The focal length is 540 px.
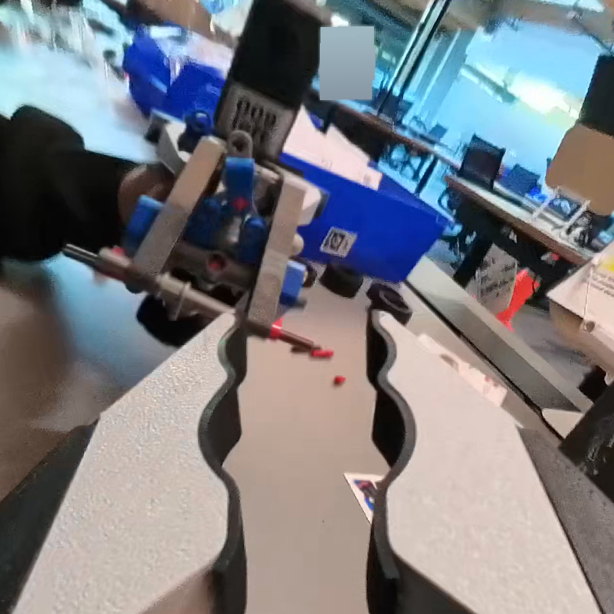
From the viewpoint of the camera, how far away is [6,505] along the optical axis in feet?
0.245

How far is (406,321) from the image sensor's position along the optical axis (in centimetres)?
57.7

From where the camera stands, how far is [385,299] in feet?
1.864

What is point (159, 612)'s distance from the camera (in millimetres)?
61

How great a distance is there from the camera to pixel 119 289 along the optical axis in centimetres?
38.5

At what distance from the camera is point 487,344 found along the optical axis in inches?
27.00

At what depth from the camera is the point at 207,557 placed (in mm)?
67

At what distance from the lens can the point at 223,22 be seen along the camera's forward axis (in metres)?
1.455

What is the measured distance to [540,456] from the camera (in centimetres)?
8.4
